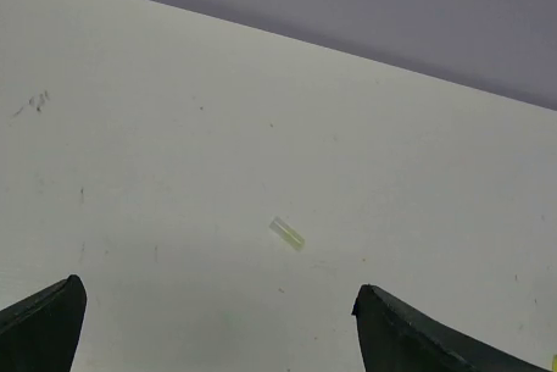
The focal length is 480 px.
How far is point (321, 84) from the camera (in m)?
0.597
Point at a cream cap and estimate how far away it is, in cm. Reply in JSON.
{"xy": [287, 233], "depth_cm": 49.6}
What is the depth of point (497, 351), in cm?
9.0
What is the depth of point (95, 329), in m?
0.398
